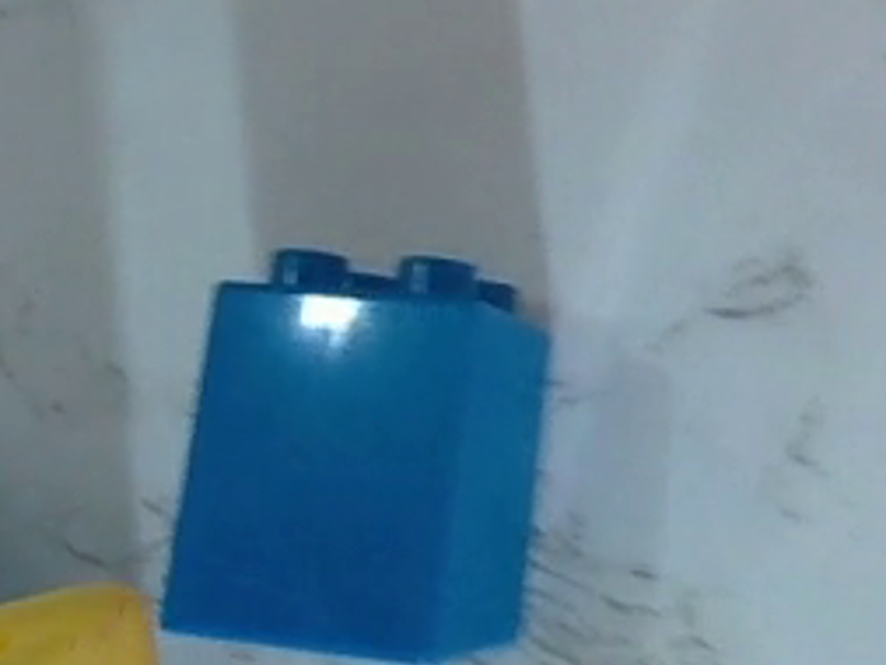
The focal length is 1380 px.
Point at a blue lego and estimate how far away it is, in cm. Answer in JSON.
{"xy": [365, 432], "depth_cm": 14.8}
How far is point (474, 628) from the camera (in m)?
0.15
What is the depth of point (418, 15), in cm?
19.5
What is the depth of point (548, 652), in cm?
16.9
